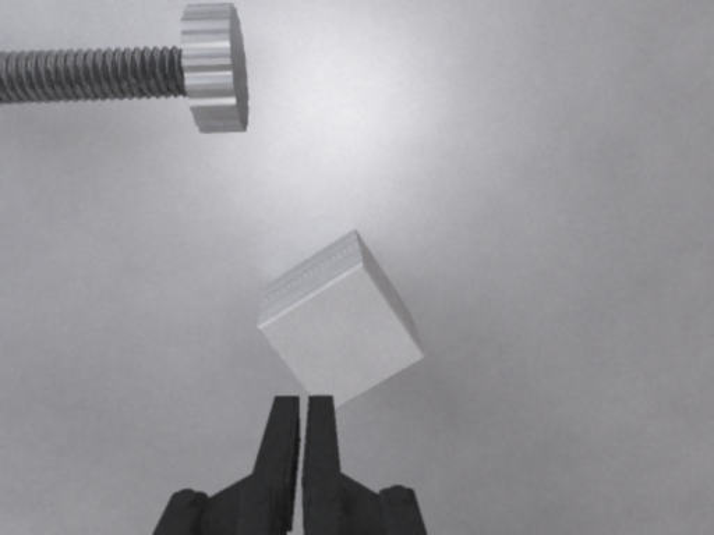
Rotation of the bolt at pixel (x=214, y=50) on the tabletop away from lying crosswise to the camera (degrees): 2 degrees
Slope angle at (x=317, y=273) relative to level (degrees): 90 degrees
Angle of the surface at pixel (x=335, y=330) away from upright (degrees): 90 degrees
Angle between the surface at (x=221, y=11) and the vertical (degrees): 25 degrees
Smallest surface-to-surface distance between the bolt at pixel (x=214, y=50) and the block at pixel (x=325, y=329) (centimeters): 5.2 cm
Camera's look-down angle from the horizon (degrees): 70 degrees
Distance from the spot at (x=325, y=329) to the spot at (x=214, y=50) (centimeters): 9.1 cm
